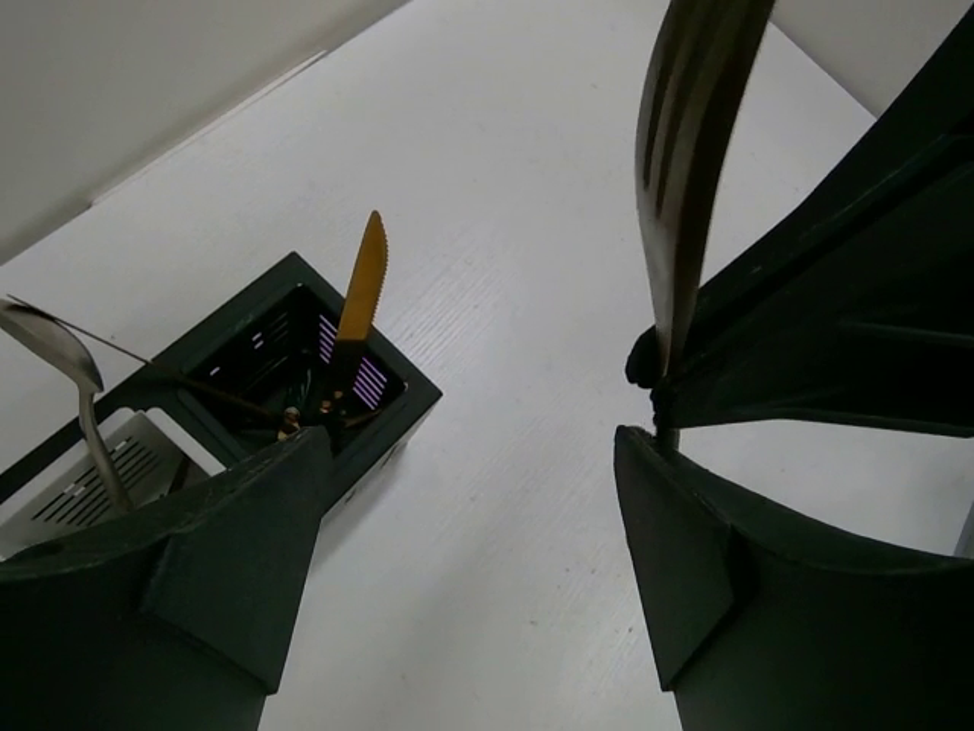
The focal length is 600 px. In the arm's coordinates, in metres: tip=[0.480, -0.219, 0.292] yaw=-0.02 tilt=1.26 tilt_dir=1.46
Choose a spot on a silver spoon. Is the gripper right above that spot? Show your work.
Silver spoon: pixel (32, 328)
Going straight down, the gripper lands at: (376, 537)
Gap right in the picture: about -0.138 m
Gap up in the picture: about 0.051 m
Picture right, in the arm's axes = (cos(yaw), sin(yaw)) = (cos(-0.02), sin(-0.02)) = (1.000, -0.020)
Picture up, in the arm's axes = (-sin(yaw), cos(yaw)) = (0.020, 1.000)
Move = gap right * picture right + gap up * picture up = -0.138 * (1.000, -0.020) + 0.051 * (0.020, 1.000) = (-0.137, 0.054) m
Goal = tip + move = (0.480, -0.219) + (-0.137, 0.054) = (0.343, -0.165) m
Length of the move = sqrt((-0.137)^2 + 0.054^2) = 0.147 m
Lined up (within 0.02 m)? 0.147 >= 0.02, so no
